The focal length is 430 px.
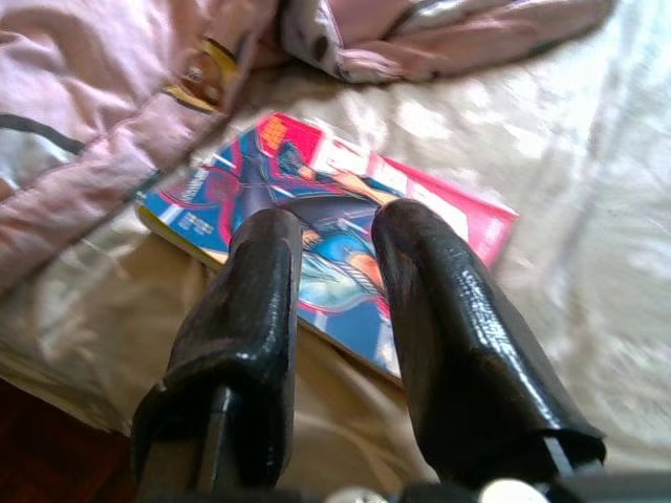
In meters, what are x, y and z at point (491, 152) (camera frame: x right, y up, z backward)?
(0.127, 0.077, -0.334)

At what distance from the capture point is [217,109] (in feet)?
1.132

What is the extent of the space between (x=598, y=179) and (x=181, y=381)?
34.2 cm

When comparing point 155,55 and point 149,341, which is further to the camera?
point 155,55

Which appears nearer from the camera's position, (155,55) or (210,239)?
(210,239)

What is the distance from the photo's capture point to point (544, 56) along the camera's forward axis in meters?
0.419

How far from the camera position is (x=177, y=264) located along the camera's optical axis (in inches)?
10.63

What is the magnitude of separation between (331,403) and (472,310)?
17.6 centimetres

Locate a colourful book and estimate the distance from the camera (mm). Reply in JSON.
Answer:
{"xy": [347, 225], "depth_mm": 278}

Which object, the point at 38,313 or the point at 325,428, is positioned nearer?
the point at 325,428

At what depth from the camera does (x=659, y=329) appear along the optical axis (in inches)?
9.45

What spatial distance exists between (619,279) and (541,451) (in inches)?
9.75

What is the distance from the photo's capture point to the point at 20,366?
1.024 ft

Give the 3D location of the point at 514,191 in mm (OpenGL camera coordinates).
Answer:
(134, 42, -306)

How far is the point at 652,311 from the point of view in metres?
0.247

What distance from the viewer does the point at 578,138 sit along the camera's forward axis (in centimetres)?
34.3

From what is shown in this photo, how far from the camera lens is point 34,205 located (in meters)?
0.272

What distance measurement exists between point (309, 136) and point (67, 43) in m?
0.187
